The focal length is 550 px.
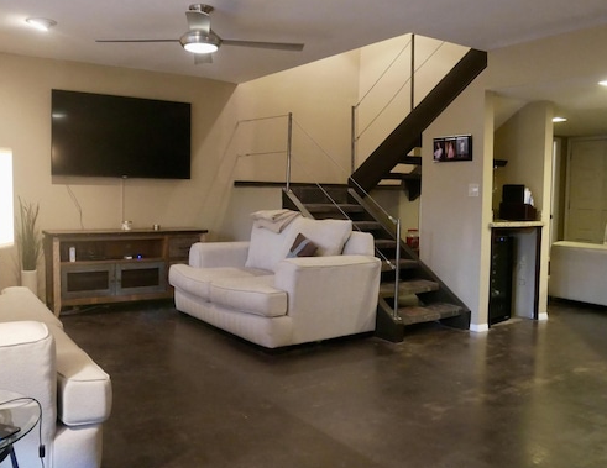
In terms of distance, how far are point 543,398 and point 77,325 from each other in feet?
12.1

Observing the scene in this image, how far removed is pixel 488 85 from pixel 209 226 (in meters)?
3.41

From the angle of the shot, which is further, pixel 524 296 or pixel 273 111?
pixel 273 111

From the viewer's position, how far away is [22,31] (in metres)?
4.39

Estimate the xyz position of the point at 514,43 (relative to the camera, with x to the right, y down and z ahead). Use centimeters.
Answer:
(172, -155, 449)

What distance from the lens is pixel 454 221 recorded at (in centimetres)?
502

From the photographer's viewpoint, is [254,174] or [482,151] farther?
[254,174]

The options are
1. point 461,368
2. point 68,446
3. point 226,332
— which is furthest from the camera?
point 226,332

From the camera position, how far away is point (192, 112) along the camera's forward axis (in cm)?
620

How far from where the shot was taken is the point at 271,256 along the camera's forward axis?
16.4 ft

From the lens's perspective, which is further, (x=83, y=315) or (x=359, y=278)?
(x=83, y=315)

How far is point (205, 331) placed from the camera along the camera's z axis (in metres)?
4.57

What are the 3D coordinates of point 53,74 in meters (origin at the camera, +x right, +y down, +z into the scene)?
(-2.46, -1.57, 5.35)

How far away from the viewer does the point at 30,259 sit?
5138mm

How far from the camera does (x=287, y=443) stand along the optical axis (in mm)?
2542

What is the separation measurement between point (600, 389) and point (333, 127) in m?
4.88

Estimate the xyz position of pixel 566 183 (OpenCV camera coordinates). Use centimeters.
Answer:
(378, -73, 794)

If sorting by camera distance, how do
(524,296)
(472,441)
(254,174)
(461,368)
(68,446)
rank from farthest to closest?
(254,174) > (524,296) > (461,368) > (472,441) > (68,446)

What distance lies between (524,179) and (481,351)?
2.08 m

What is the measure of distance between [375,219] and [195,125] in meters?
2.31

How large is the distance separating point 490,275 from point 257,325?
7.40 feet

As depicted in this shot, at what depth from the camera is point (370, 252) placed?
14.9 feet

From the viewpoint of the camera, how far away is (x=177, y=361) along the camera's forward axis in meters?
3.75
